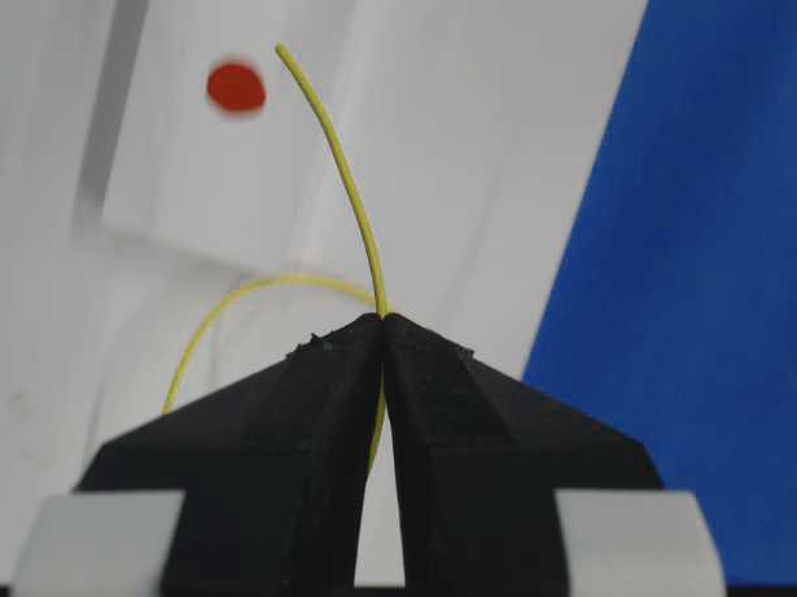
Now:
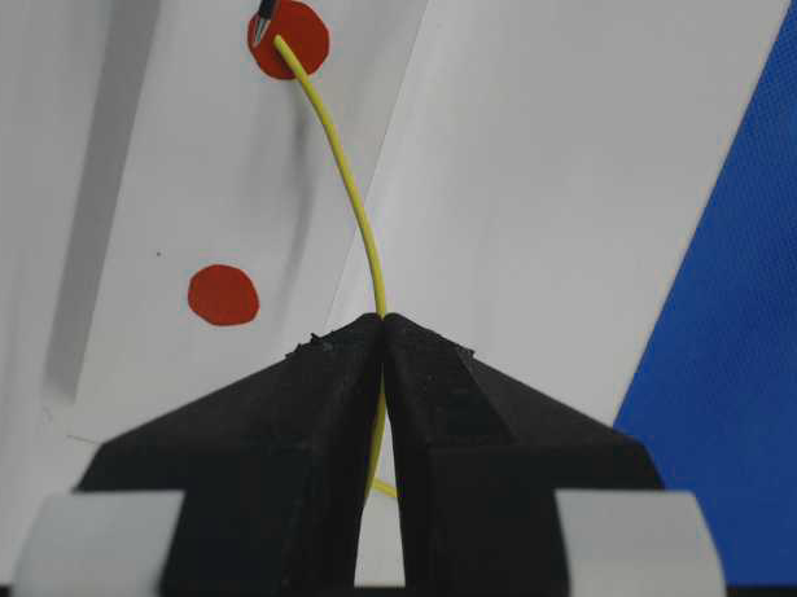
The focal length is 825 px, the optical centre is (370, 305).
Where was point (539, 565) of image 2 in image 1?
on the gripper
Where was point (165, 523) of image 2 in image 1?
on the gripper
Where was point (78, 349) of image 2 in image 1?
[107, 161]
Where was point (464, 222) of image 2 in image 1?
[436, 48]
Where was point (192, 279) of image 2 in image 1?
[211, 73]
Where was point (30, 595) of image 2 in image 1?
on the gripper
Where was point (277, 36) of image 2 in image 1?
out of view
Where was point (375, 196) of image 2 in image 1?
[361, 24]
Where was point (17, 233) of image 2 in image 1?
[59, 55]
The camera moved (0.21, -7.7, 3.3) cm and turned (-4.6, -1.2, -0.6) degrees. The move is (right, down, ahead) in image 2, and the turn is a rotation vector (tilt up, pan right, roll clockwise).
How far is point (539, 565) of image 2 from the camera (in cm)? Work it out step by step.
In image 1: it moves with the camera, so can't triangulate
Estimated depth ≈ 6.5 cm
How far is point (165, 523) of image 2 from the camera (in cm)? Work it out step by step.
In image 1: it moves with the camera, so can't triangulate
Estimated depth ≈ 6.7 cm
